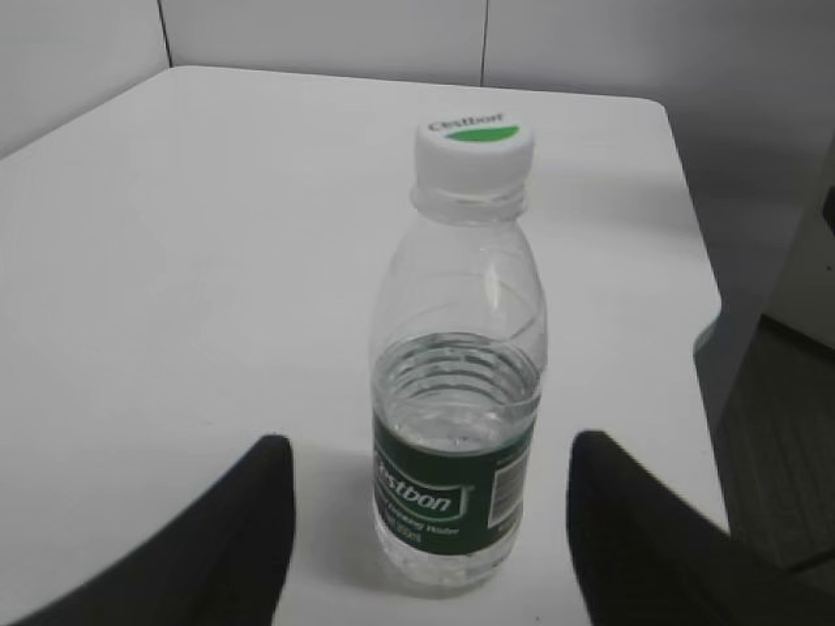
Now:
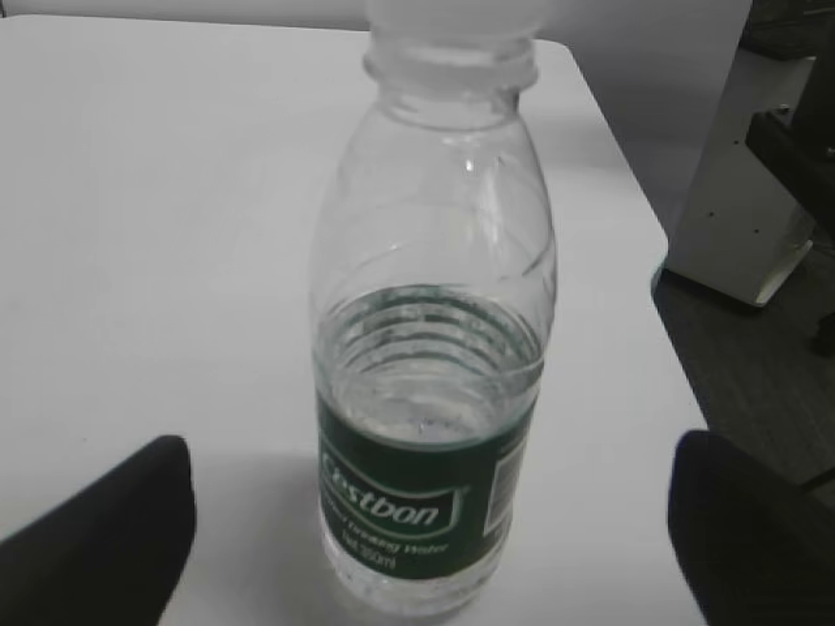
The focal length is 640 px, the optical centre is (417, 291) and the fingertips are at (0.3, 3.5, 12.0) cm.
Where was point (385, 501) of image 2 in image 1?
[412, 489]
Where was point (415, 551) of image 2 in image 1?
[434, 530]
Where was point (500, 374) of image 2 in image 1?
[514, 405]
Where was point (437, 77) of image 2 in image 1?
[456, 211]
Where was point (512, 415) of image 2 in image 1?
[514, 435]
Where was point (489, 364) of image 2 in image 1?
[508, 397]
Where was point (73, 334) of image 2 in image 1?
[205, 343]
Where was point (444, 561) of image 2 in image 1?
[456, 542]
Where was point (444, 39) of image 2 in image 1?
[460, 189]
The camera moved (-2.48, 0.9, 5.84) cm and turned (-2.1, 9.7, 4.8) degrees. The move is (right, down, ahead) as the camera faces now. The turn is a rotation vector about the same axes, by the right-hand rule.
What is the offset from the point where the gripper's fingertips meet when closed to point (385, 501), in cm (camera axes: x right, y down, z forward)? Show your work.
Same point in image 1: (412, 489)
Lens distortion: small
Without the rotation = (412, 489) rotated by (2.1, -9.7, -4.8) degrees = (319, 470)
Shift in x = 319 − 385 = -66 px
Pixels from centre = 319 − 417 = -98 px
Depth = (focal length × move right − pixels from centre × move ahead) ÷ shift = (640 × (-2.48) − (-98) × 5.84) ÷ (-66) = (-1587.2 − (-572.32)) ÷ (-66) = -1014.88 ÷ (-66) = 15.4 cm
Right of the camera = (x − centre x) × depth ÷ focal length = (385 − 417) × 15.4 ÷ 640 = -0.8 cm
Down from the camera = (y − centre y) × depth ÷ focal length = (501 − 291) × 15.4 ÷ 640 = 5.1 cm
Offset = (right, down, depth) − fingertips = (-0.8, 5.1, 15.4) − (0.3, 3.5, 12.0) = (-1.1, 1.6, 3.4) cm
If I closed now, would that point be between the fingertips? no
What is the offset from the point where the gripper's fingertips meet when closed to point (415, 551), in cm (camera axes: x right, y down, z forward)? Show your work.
Same point in image 1: (434, 530)
Lens distortion: small
Without the rotation = (434, 530) rotated by (2.1, -9.7, -4.8) degrees = (345, 508)
Shift in x = 345 − 415 = -70 px
Pixels from centre = 345 − 417 = -72 px
Depth = (focal length × move right − pixels from centre × move ahead) ÷ shift = (640 × (-2.48) − (-72) × 5.84) ÷ (-70) = (-1587.2 − (-420.48)) ÷ (-70) = -1166.72 ÷ (-70) = 16.7 cm
Right of the camera = (x − centre x) × depth ÷ focal length = (415 − 417) × 16.7 ÷ 640 = -0.1 cm
Down from the camera = (y − centre y) × depth ÷ focal length = (551 − 291) × 16.7 ÷ 640 = 6.8 cm
Offset = (right, down, depth) − fingertips = (-0.1, 6.8, 16.7) − (0.3, 3.5, 12.0) = (-0.4, 3.3, 4.7) cm
If I closed now, would that point be between the fingertips? no
